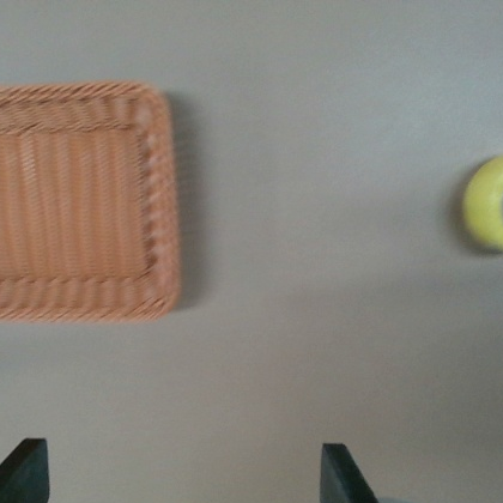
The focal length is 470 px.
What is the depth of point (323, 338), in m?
0.572
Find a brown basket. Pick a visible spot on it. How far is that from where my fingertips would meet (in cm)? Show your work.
Where the fingertips would meet: pixel (185, 468), depth ≈ 16.4 cm
Brown basket: pixel (20, 202), depth ≈ 54.7 cm
Forward = object depth − fingertip depth = 54.7 − 16.4 = 38.3 cm
Right of the fingertips ≈ -21.9 cm
Down from the fingertips ≈ -16.8 cm
Straight-line distance = √(forward² + right² + down²) = √(38.3² + (-21.9)² + (-16.8)²) = 47.2 cm
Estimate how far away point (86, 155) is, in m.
0.529
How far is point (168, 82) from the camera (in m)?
0.512
